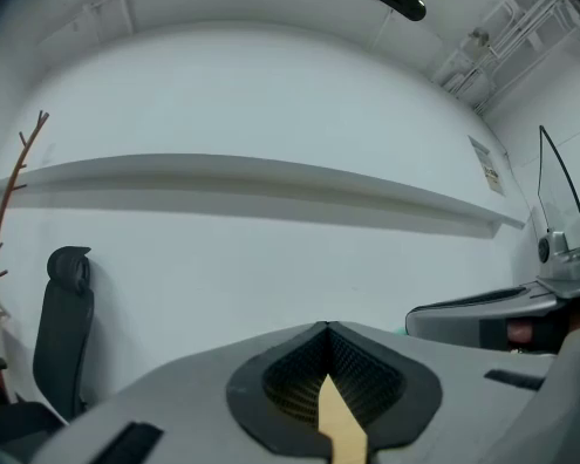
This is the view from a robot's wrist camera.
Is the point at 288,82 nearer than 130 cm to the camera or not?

yep

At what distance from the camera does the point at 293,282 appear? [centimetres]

around 66.8 cm

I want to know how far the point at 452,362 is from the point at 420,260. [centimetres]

around 97.1 cm

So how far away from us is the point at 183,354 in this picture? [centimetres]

around 54.3 cm

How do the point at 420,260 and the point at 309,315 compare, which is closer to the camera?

the point at 309,315

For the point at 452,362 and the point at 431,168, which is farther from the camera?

the point at 431,168

